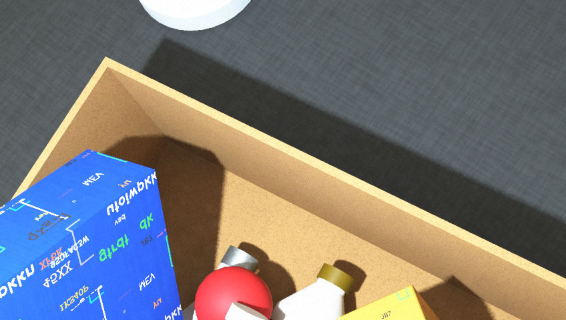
(1) Range to the spot at (482, 188)?
Solution: 29 in.
(2) Depth-wise, the spot at (163, 197) or the spot at (268, 162): which comes first?
Solution: The spot at (268, 162).
(3) Where along the depth axis is the spot at (420, 285), counting from the camera?
Solution: 29 in.
(4) whats closer to the camera the spot at (126, 65) or the spot at (65, 211)
Solution: The spot at (65, 211).
